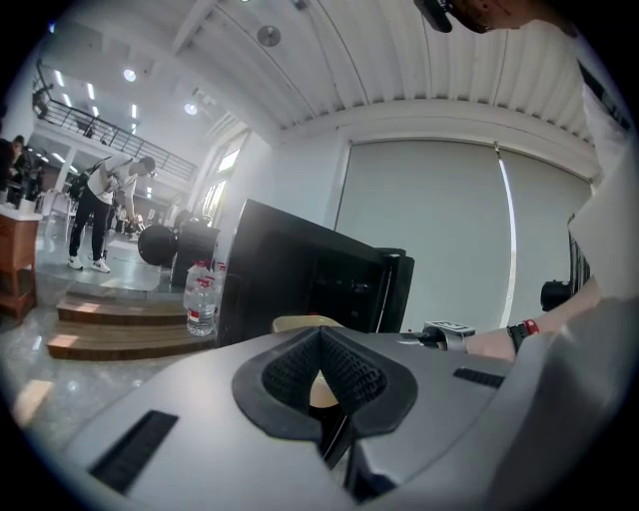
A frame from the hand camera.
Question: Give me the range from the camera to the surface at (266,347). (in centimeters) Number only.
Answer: 7.7

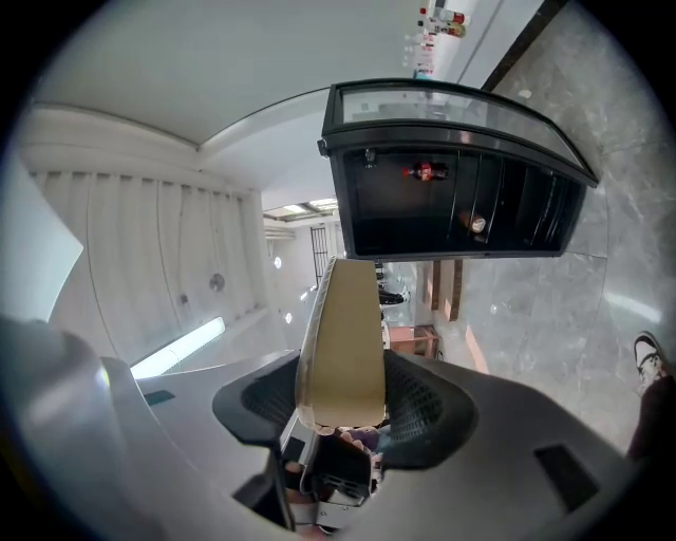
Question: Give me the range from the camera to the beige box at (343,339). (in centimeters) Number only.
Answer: 9.5

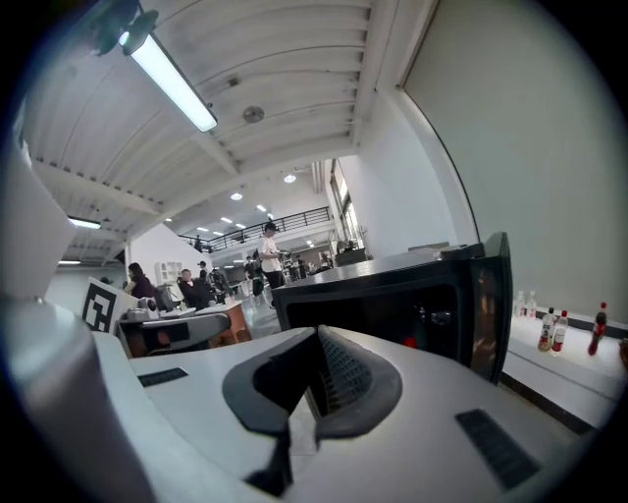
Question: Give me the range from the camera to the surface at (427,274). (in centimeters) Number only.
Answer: 17.5

